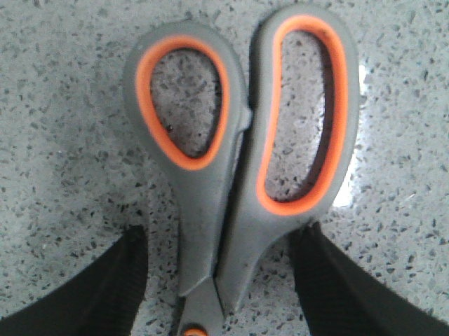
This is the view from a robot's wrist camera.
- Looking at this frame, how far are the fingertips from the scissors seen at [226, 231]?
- Approximately 0.8 centimetres.
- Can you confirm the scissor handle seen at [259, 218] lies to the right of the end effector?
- Yes.
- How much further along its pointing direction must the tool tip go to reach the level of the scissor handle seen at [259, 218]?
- Approximately 0.6 centimetres.
